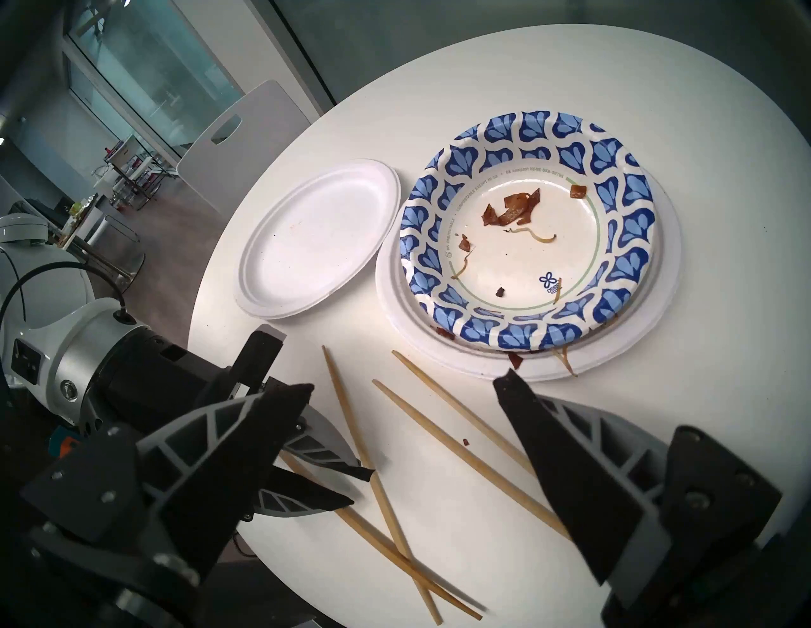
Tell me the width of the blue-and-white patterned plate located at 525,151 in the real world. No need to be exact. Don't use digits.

seven inches

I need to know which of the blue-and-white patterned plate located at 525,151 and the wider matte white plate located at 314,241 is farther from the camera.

the wider matte white plate

